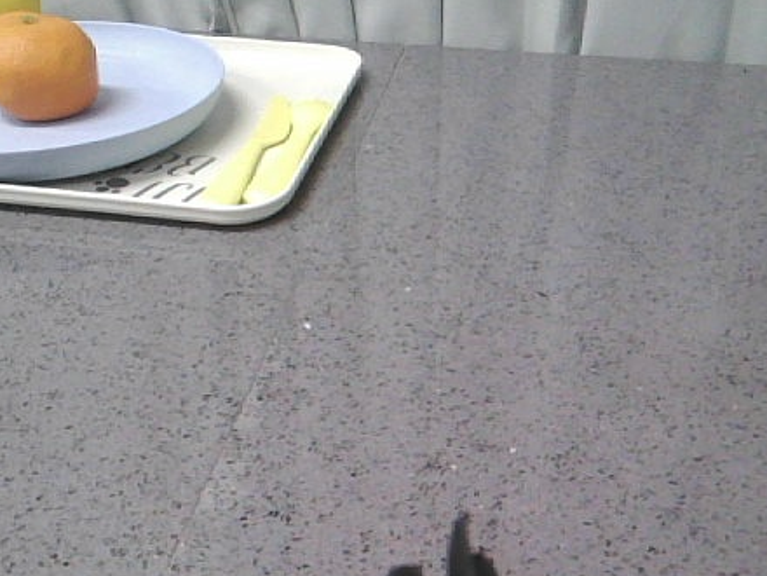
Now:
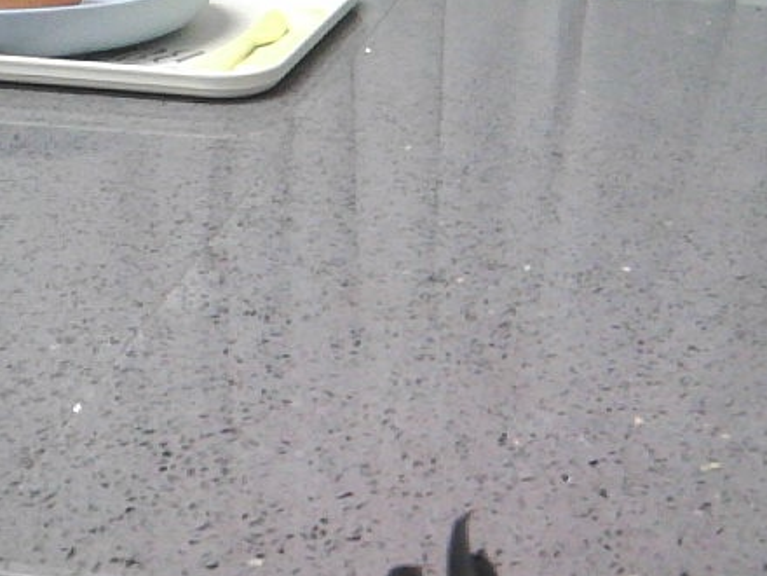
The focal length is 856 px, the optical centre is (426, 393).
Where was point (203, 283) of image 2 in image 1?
[231, 476]
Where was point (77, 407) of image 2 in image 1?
out of view
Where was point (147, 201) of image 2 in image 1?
[176, 370]
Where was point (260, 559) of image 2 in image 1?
out of view
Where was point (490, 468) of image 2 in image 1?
out of view
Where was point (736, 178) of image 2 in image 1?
[704, 326]
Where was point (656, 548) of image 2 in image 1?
out of view
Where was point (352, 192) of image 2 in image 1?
[358, 352]
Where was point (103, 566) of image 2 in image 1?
out of view
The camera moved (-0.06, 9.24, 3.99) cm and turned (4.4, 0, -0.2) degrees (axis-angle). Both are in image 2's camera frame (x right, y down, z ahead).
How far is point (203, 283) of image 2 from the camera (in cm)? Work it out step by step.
In image 1: (231, 476)
Lens distortion: small
With the camera's turn undone = (231, 476) rotated by (-4.4, 0, 0.2) degrees = (229, 542)
Parallax in y = 542 - 283 = 259 px
Pixels from centre = 542 - 393 = 149 px
Depth = (focal length * move down - pixels from centre * move ahead) / parallax = (856 * 9.24 - 149 * 3.99) / 259 = (7909.44 - 594.51) / 259 = 7314.93 / 259 = 28.2 cm
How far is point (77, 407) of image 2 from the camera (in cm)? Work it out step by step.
In image 1: out of view, so can't triangulate
Depth by eye: about 22.6 cm
